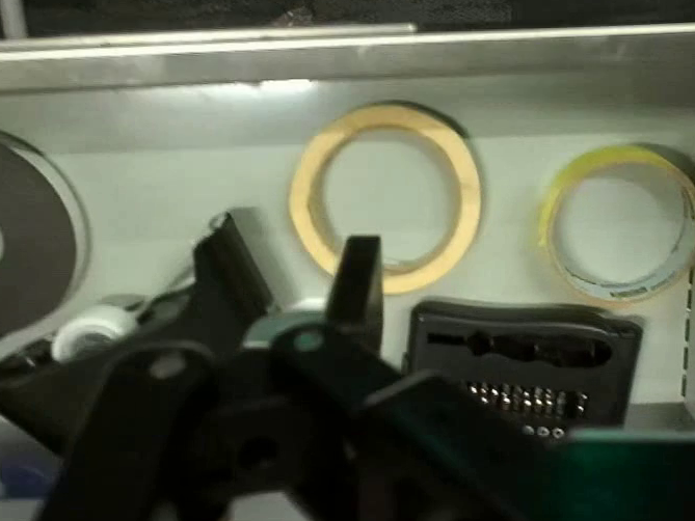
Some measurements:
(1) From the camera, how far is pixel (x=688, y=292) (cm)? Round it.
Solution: Approximately 40cm.
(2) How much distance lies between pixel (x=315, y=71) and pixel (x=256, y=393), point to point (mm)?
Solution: ~248mm
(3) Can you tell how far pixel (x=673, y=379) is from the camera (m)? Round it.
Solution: It's 0.42m away.
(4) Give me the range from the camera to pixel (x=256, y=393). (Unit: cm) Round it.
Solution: Somewhere near 12cm.
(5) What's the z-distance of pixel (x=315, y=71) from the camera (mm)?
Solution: Pixel (x=315, y=71) sits about 341mm away.
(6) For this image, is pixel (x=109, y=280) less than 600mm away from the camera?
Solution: yes
